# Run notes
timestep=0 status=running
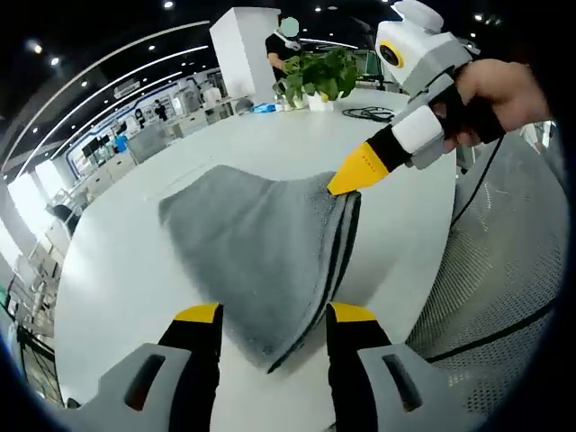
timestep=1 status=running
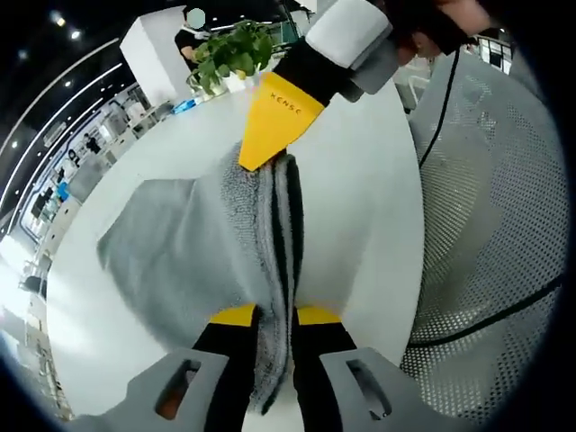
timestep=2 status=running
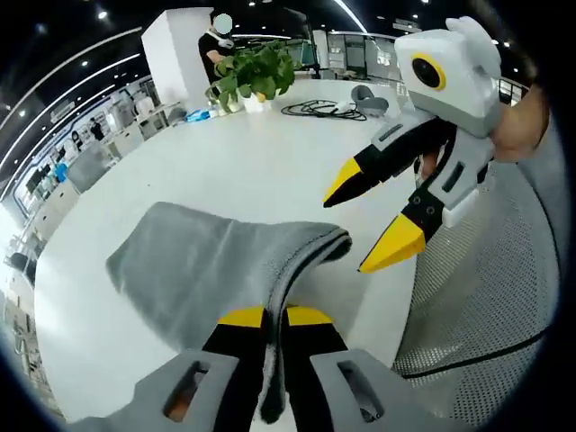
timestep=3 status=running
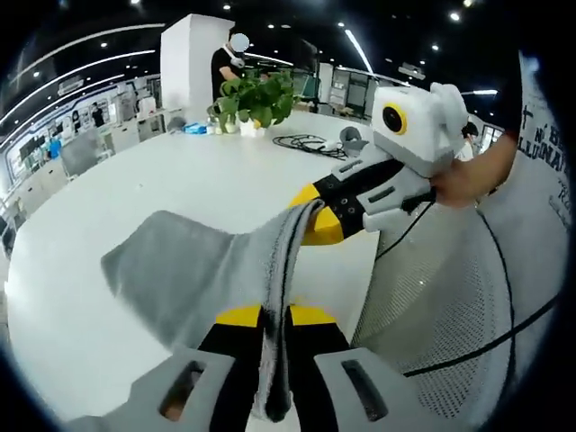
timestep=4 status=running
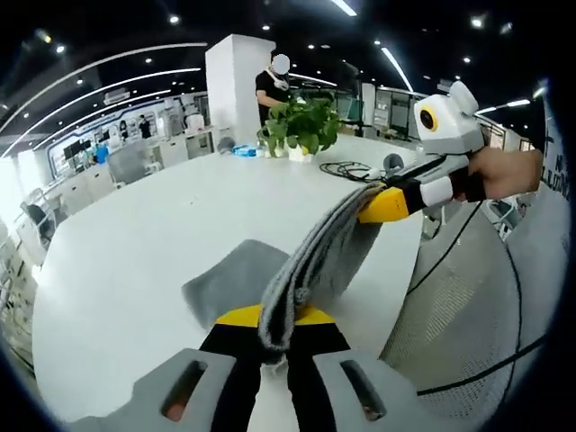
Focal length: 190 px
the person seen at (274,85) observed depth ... 57.0 in
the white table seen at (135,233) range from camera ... 16.6 in
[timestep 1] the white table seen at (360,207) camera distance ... 6.7 in
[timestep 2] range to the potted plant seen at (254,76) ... 21.2 in
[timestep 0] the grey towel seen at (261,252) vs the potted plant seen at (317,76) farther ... The potted plant
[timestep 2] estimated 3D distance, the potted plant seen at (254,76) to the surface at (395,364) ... 31.9 in
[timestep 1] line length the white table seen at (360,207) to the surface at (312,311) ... 4.5 in
